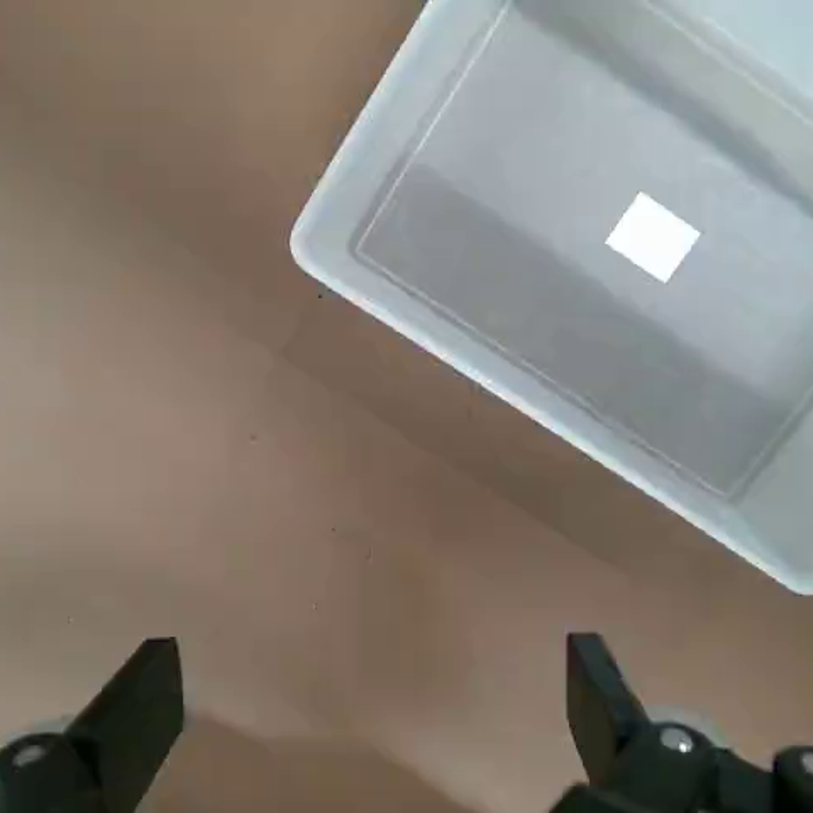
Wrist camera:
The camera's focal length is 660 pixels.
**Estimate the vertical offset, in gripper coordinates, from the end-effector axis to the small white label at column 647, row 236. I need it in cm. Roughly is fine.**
up 13 cm

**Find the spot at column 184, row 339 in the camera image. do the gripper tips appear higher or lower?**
lower

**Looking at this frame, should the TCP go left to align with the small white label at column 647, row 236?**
nope

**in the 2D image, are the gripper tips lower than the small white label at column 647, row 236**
yep

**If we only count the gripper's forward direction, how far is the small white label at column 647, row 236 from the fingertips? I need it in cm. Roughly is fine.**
25 cm

